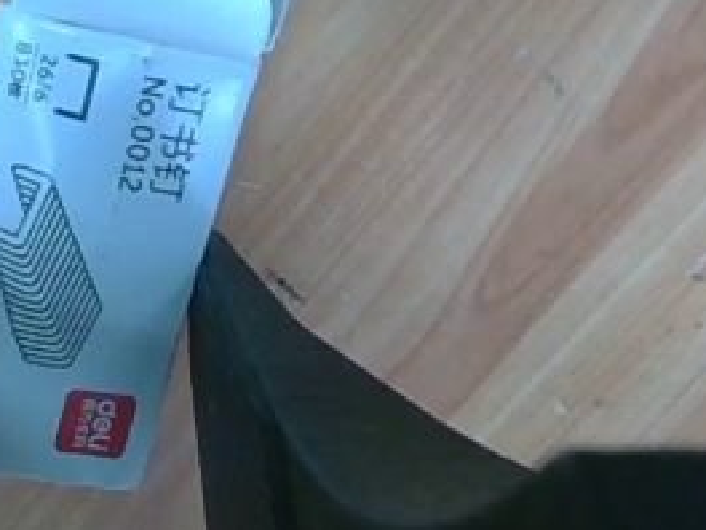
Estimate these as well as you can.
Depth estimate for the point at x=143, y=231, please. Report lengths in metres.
That's 0.126 m.
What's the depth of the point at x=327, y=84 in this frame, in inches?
Maybe 5.9 in.
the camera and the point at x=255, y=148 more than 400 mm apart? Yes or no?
No
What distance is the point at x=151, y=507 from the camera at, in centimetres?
It's about 16.9 cm away.
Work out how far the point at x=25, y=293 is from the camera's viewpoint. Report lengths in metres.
Depth: 0.126 m.
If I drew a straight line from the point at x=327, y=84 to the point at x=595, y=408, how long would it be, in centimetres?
The distance is about 6.3 cm.
